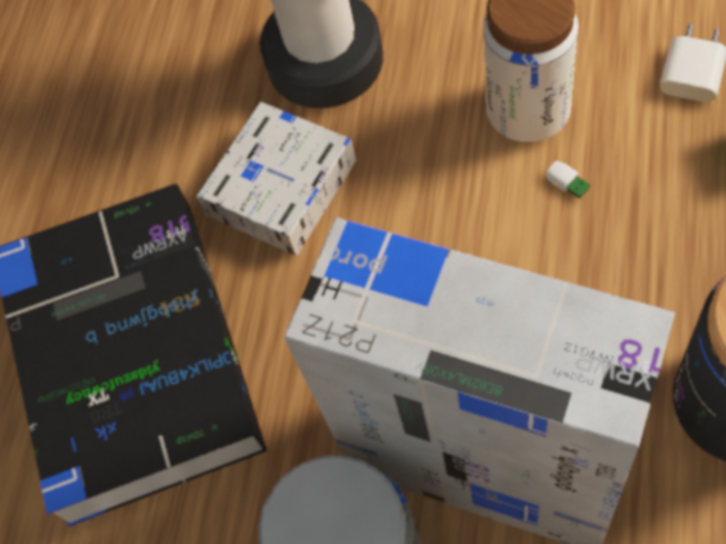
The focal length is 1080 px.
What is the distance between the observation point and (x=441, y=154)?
0.768 meters

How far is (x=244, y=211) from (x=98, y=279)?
0.347 ft

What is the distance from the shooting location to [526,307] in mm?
466

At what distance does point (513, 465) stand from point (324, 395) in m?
0.099

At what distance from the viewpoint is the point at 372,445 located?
1.950ft

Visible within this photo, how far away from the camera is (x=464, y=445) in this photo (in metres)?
0.527

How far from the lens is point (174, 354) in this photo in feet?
2.255

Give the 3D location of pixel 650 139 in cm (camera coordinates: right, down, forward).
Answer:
(20.3, -9.4, 75.2)

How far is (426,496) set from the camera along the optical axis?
26.01 inches

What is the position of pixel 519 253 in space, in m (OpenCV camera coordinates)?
(0.106, -0.012, 0.727)

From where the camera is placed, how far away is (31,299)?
71.7 cm

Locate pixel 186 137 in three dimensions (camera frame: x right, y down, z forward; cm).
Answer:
(-13.0, -9.9, 80.0)

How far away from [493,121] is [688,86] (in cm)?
14.0

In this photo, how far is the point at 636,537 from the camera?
2.092ft

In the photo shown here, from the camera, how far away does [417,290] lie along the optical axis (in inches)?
18.74
